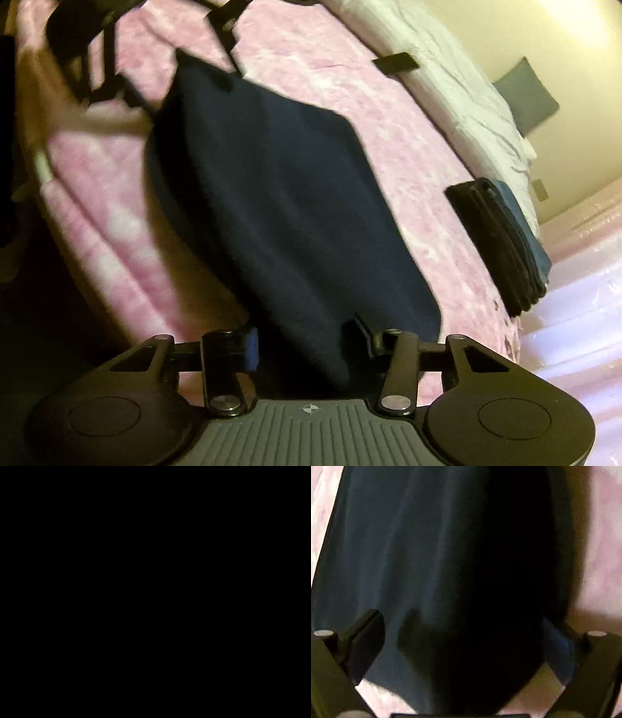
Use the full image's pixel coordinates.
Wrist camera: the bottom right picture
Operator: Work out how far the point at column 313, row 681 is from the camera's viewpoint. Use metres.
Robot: 0.078 metres
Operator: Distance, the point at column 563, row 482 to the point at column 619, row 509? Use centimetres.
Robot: 3.7 centimetres
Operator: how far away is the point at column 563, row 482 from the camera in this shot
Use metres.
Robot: 0.185 metres
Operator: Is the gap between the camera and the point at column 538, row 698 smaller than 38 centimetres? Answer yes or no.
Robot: yes
